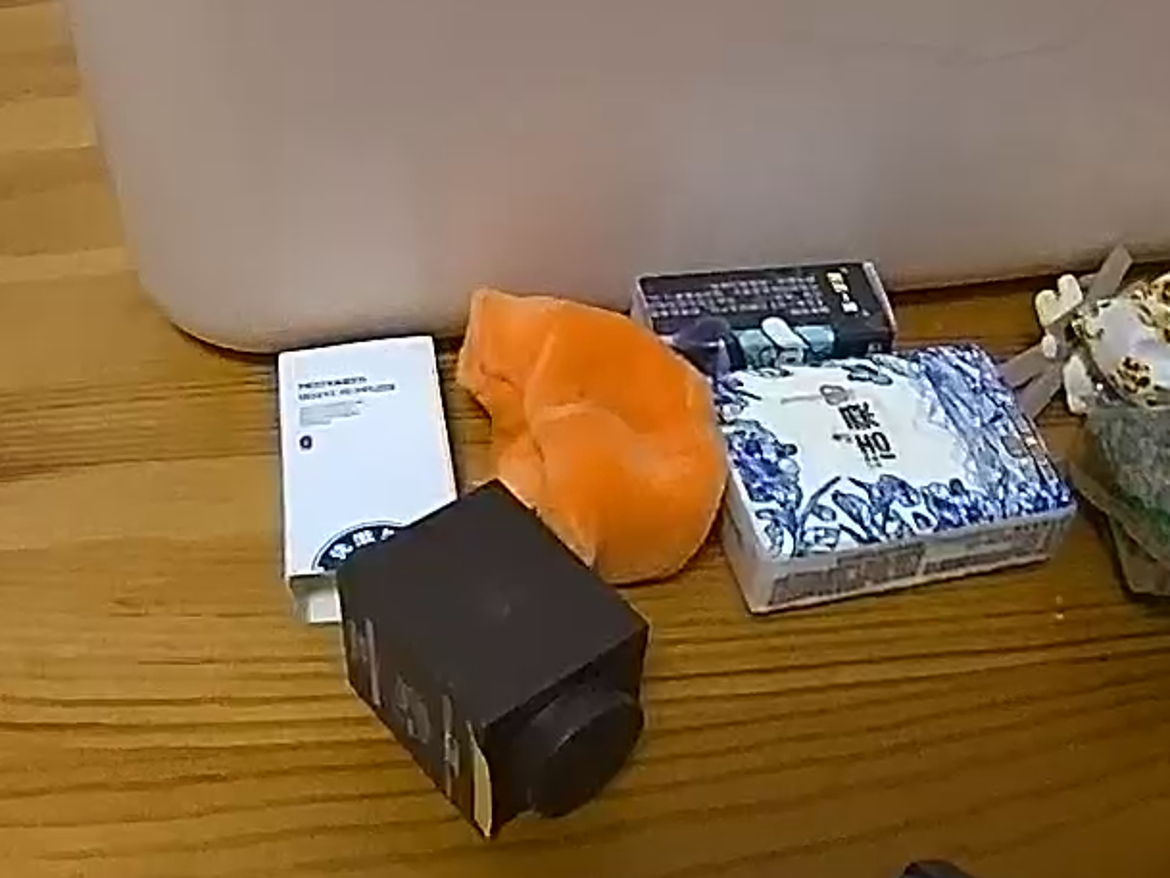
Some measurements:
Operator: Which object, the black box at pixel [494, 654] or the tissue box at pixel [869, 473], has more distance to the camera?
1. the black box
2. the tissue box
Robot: 2.
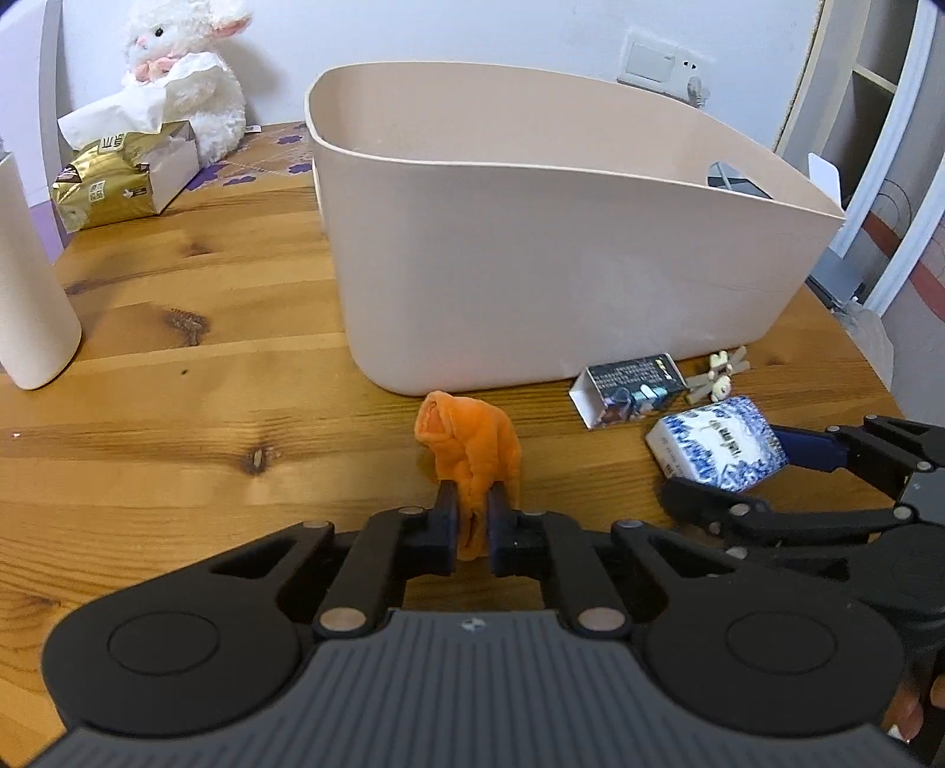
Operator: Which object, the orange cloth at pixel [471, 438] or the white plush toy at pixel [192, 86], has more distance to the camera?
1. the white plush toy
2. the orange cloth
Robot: 1.
